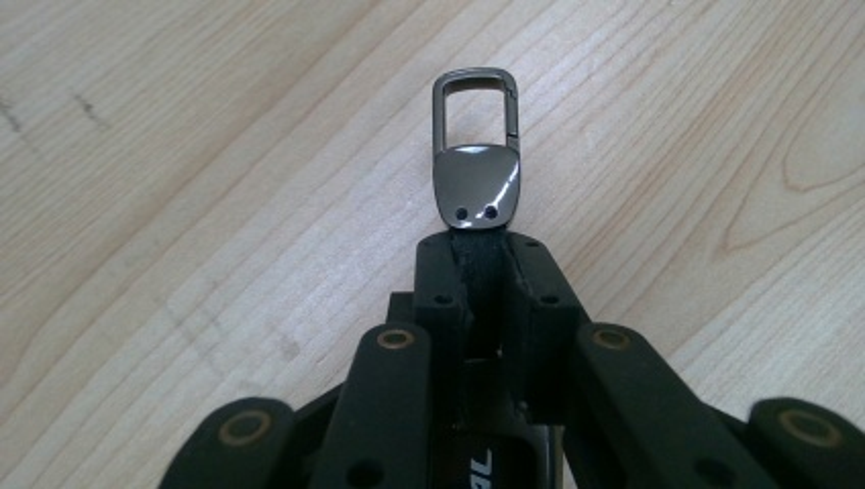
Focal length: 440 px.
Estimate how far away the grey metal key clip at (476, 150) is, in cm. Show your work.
Physical size ≈ 3.5 cm
Edge pixels: (476, 68), (476, 229)
Size in pixels = 229 - 68 = 161 px
Distance from the camera = focal length · physical size / size in pixels = 440 · 3.5 / 161 = 9.6 cm
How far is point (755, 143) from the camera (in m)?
0.136
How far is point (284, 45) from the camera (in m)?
0.141
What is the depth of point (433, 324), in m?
0.079
